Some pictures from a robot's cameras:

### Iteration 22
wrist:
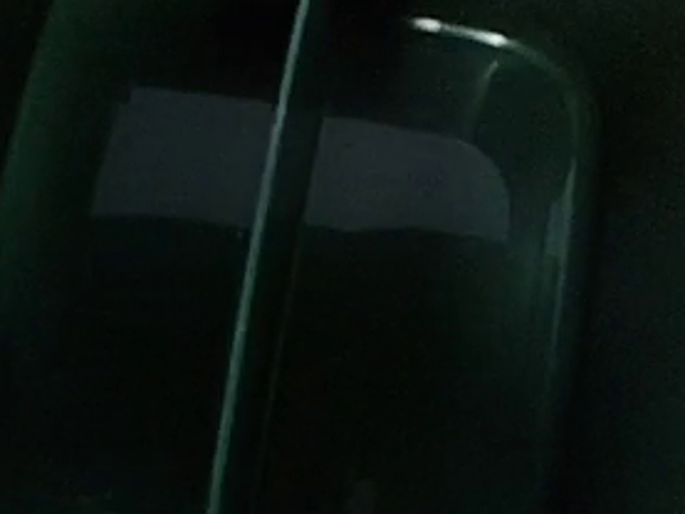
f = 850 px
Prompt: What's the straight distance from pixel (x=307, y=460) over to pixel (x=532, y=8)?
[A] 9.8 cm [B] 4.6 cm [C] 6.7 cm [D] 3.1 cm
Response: A


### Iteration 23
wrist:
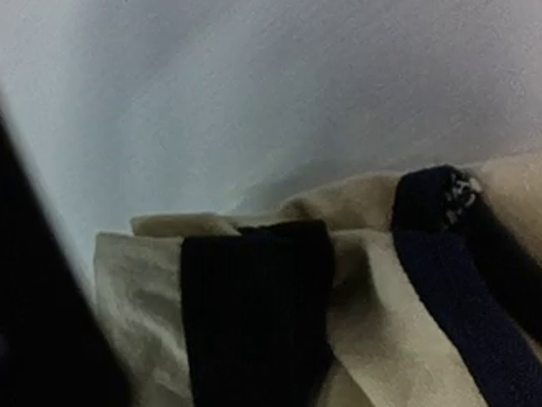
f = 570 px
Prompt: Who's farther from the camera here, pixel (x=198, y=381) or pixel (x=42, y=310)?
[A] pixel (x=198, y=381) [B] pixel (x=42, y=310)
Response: A

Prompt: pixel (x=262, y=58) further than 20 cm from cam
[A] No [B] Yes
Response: A

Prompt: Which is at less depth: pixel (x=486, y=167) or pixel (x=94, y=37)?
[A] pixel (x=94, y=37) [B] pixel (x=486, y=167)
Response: B


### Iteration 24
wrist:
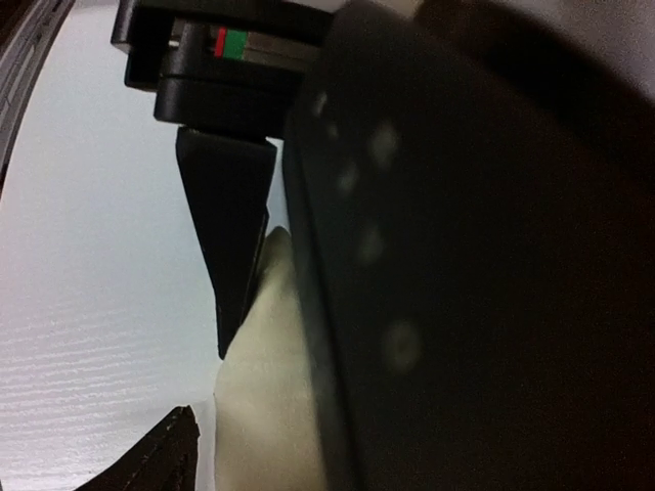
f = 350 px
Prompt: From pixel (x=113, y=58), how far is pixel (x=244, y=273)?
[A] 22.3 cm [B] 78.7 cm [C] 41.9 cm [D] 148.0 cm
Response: A

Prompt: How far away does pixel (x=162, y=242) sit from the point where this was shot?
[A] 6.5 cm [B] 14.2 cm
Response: B

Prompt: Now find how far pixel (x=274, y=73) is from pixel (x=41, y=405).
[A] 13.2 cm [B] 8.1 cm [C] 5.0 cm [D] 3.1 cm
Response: A

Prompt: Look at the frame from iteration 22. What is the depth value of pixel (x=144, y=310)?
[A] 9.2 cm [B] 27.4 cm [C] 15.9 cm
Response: C

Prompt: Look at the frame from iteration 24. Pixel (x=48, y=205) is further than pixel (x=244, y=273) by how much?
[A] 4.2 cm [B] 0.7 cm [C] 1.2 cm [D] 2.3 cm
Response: A

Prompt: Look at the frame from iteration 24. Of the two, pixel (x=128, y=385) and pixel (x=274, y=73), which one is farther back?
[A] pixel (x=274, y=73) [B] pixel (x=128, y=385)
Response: B

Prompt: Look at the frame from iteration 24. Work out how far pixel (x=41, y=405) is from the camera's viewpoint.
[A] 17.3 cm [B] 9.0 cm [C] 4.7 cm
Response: B

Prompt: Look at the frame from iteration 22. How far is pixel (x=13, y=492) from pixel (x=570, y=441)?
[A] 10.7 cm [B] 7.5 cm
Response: A

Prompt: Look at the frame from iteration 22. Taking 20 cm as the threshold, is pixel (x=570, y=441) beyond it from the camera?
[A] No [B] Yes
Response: A

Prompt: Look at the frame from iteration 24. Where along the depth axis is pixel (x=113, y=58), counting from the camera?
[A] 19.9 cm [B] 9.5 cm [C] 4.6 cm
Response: A

